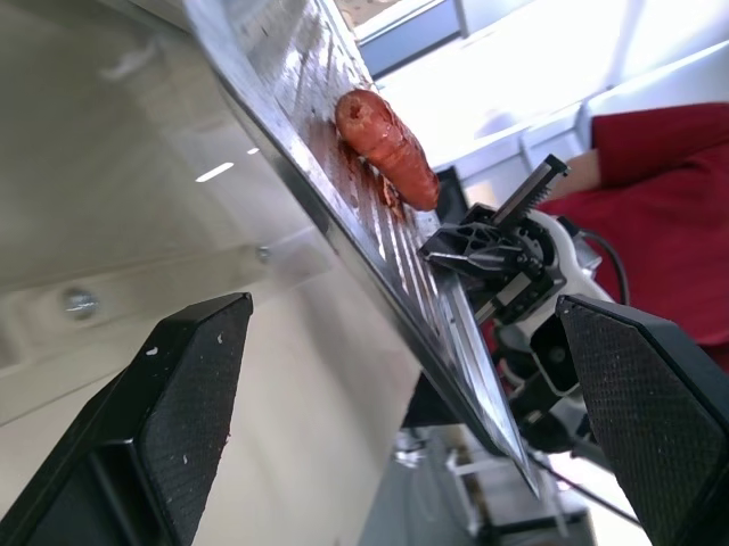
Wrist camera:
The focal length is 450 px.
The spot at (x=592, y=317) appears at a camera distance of 0.090 meters.
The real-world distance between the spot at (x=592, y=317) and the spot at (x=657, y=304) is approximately 0.718 meters.
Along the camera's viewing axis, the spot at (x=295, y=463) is 0.240 meters out.
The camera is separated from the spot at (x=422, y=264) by 0.173 meters.
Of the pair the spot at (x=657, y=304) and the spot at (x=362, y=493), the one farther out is the spot at (x=657, y=304).
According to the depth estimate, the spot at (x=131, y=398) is 0.061 meters from the camera.
